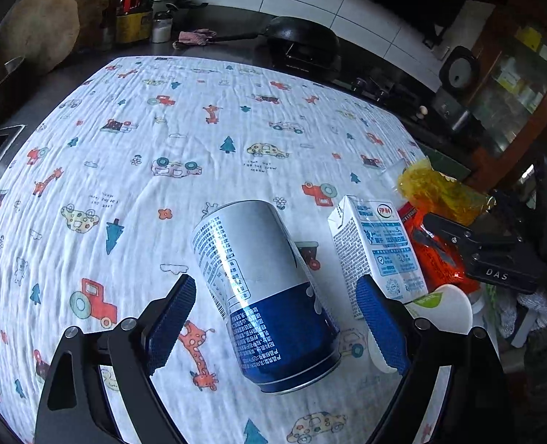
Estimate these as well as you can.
Say how far the tabletop cloth at column 164, row 126 is from pixel column 295, row 362. (in cm)
Answer: 28.1 cm.
distance from camera to pixel column 227, row 345 (cm)?
Answer: 14.1 cm.
How far is it from pixel column 422, row 306 over to pixel column 160, row 311 (cm)?
Answer: 18.0 cm.
Please give distance of pixel column 249, row 23 from the blue-and-silver can at column 263, row 291. (in cm)
Answer: 104.6 cm.
Let me know how far beyond pixel column 160, row 311 the tabletop cloth at column 164, row 126 sits along the viewing direction. (in cm)
Answer: 16.6 cm.
